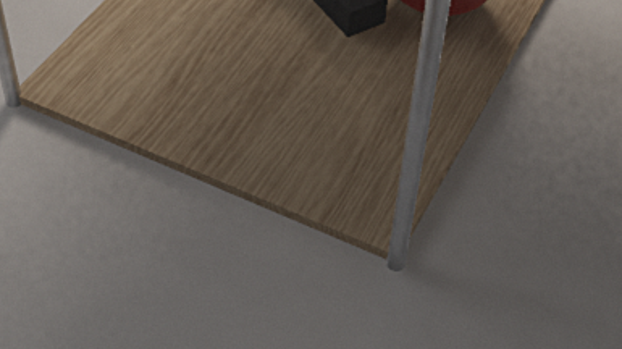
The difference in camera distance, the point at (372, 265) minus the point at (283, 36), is -4.0 inches.
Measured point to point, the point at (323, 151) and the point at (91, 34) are 6.5 inches apart.
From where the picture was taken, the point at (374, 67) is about 26.1 inches away.
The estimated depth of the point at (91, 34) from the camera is 26.5 inches.
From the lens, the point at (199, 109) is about 25.0 inches away.
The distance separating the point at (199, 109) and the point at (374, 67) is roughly 4.2 inches.
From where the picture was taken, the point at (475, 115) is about 25.3 inches away.
